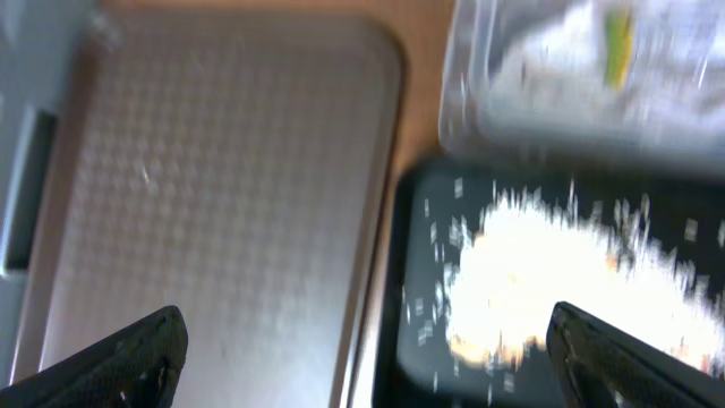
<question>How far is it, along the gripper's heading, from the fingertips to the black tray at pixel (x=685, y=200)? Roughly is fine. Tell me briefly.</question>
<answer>14 centimetres from the fingertips.</answer>
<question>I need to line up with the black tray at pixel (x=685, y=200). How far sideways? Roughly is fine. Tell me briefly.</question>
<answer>Roughly 21 centimetres right for the black tray at pixel (x=685, y=200).</answer>
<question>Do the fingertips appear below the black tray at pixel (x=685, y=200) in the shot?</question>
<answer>Yes.</answer>
